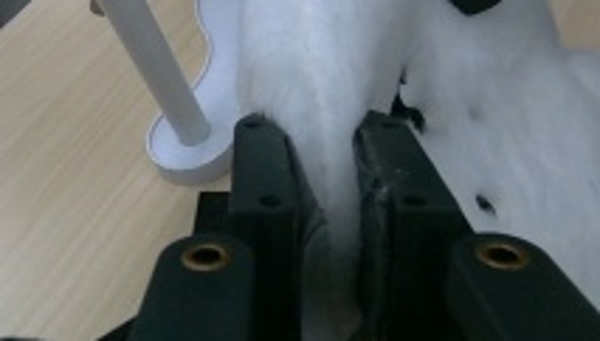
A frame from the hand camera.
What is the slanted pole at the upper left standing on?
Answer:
The slanted pole is standing on a pale, rounded base.
Estimate the true distance between the plush toy seen at (460, 100) and the spot at (559, 181). Report lengths in millimeters.
Answer:
34 mm
I need to know: is the spot at (564, 286) nearer the camera than the plush toy seen at (460, 100) is? True or false?
Answer:
true
Compute the depth of the spot at (429, 57) in camera coordinates. Report lengths in millimeters.
Answer:
151 mm
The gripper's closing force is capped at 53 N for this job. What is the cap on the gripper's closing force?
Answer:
The closing force is capped at 53 N.
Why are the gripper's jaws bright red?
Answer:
The gripper's jaws aren't bright red; they are black or very dark.
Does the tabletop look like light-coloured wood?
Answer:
Yes, it does.
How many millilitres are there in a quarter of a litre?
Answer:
There are 250 millilitres in a quarter of a litre.
